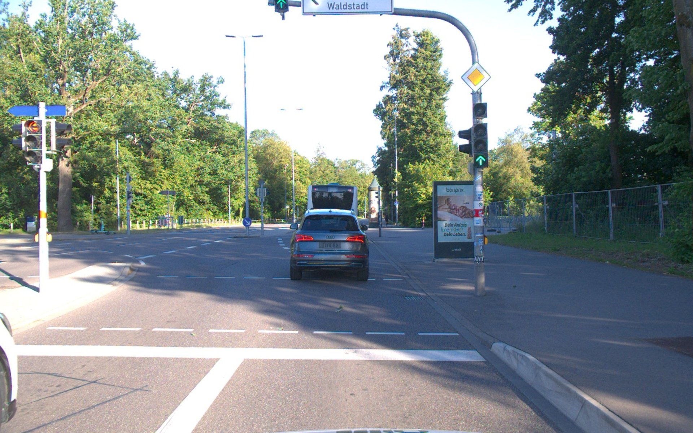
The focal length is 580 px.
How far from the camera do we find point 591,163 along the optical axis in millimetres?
28059

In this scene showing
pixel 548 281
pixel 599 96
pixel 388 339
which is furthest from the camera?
pixel 599 96

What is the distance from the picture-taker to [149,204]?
72.2m

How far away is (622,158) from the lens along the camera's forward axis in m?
26.7

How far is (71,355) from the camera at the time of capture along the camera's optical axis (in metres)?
6.28

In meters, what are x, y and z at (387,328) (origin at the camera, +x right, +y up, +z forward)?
(0.50, -1.54, 8.14)

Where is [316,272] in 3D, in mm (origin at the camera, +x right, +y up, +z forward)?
(-832, -1324, 13560)

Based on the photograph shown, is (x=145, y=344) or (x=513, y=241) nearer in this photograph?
(x=145, y=344)

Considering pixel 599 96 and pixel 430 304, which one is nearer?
pixel 430 304

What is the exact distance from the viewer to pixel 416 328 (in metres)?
8.22

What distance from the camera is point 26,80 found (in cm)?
3880

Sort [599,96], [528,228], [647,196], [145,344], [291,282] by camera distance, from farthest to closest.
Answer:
[528,228] > [599,96] > [647,196] > [291,282] > [145,344]

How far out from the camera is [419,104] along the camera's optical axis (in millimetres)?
74991

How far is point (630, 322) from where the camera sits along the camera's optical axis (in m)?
7.70

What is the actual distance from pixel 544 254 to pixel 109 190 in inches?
2039

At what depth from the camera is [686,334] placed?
264 inches

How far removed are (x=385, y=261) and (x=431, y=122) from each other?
56917mm

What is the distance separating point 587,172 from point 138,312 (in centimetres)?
2352

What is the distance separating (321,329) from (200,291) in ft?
14.6

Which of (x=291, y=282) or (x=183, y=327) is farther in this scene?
(x=291, y=282)

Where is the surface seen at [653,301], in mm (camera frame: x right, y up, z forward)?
(4765, -1327, 9205)

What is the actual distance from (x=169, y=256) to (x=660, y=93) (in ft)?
52.9

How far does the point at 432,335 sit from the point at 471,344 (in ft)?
2.29
